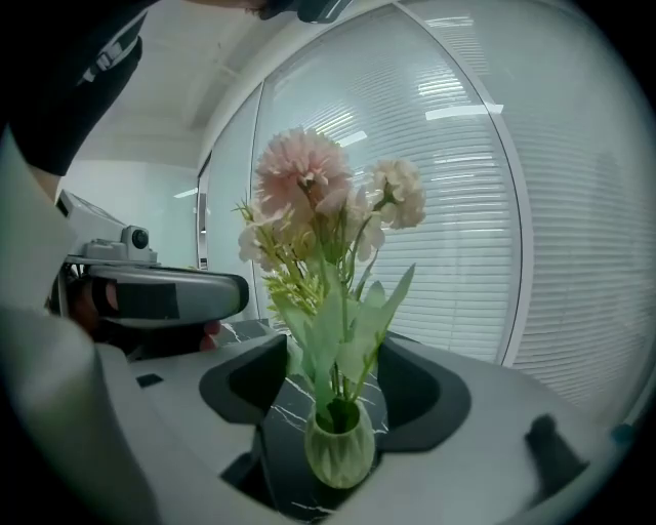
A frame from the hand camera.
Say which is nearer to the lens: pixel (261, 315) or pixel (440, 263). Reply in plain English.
Pixel (440, 263) sits closer.
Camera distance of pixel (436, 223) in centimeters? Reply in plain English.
Roughly 34.3 cm from the viewpoint.
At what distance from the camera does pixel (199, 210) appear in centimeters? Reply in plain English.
It's about 188.2 cm away.
